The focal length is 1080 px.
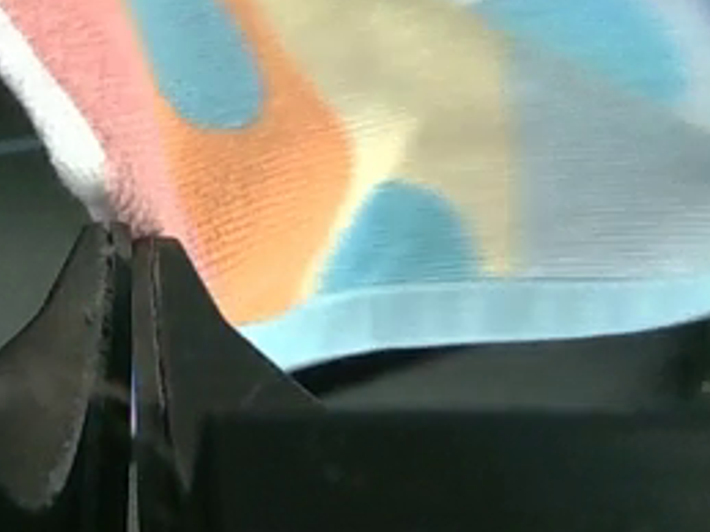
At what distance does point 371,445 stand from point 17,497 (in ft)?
0.054

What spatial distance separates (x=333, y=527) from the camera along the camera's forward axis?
1.32 inches

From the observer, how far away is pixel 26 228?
0.264 metres

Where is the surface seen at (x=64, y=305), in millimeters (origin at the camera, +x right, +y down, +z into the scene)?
(-30, 4, 110)

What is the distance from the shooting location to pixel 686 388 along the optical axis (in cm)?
45.0

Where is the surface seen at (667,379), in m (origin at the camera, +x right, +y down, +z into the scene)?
(0.116, 0.041, 0.446)

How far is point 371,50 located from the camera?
0.231 m

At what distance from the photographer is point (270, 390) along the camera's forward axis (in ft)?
0.296

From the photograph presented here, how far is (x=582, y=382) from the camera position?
0.415 metres

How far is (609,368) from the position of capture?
0.422m

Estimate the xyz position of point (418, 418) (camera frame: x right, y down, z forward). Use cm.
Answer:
(0.2, 0.5, 3.7)

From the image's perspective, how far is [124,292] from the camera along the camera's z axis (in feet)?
0.380

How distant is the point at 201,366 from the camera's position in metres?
0.094
